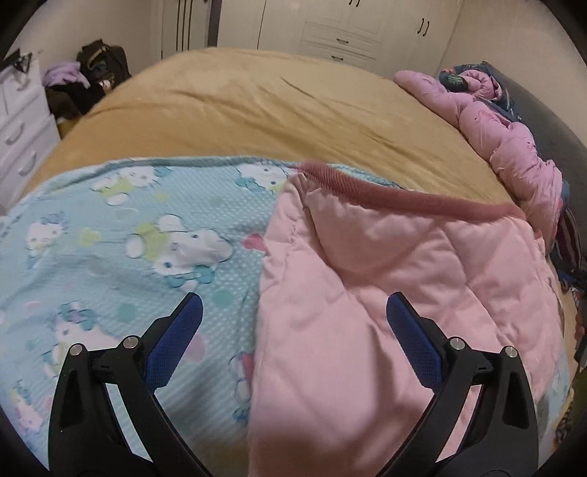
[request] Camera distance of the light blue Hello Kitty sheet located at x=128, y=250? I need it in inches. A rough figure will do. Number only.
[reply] 8
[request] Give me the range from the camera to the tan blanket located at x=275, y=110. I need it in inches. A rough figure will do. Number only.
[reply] 18
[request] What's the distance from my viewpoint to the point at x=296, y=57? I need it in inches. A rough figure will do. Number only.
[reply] 39
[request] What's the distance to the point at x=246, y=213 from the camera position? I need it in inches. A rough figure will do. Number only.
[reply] 11
